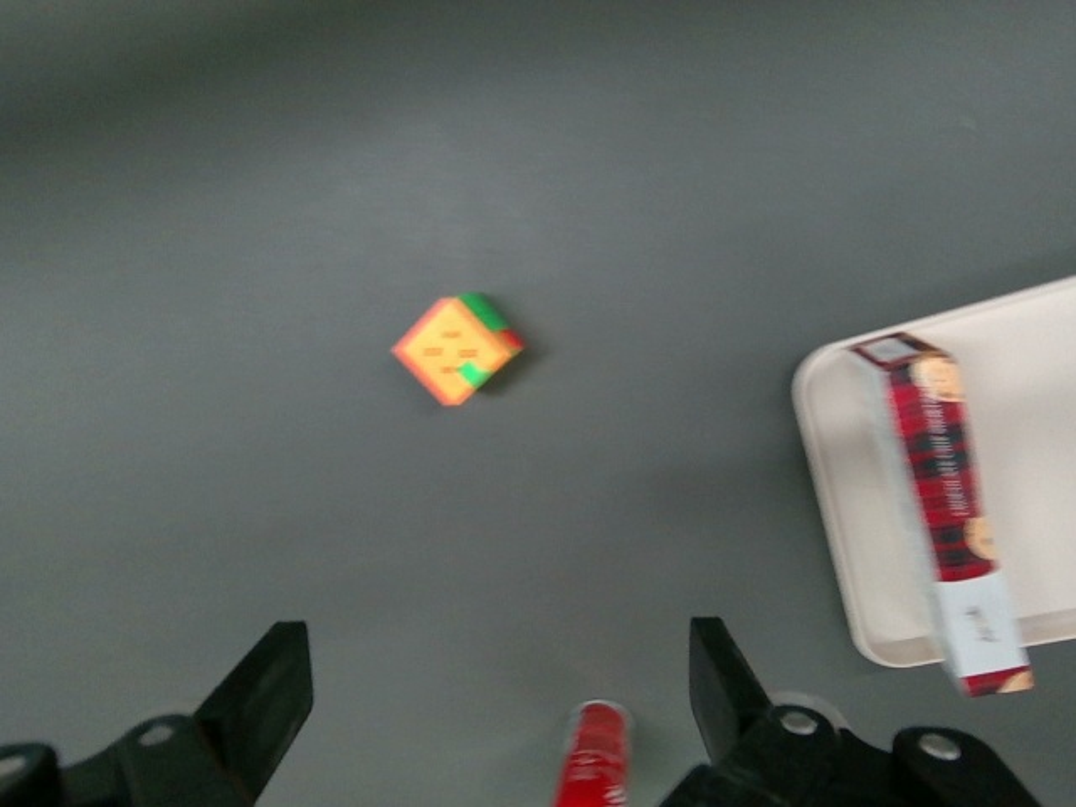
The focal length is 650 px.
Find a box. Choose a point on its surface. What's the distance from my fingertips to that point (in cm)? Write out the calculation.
Where the fingertips would meet: pixel (494, 621), depth ≈ 16.3 cm
Box: pixel (945, 486), depth ≈ 39.5 cm
Ahead = object depth - fingertip depth = 39.5 - 16.3 = 23.2 cm
Right of the fingertips ≈ 25.7 cm
Down from the fingertips ≈ -0.7 cm
Distance = sqrt(ahead^2 + right^2 + down^2) = sqrt(23.2^2 + 25.7^2 + (-0.7)^2) = 34.6 cm
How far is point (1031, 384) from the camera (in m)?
0.45
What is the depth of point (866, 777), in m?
0.10
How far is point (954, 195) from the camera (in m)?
0.43
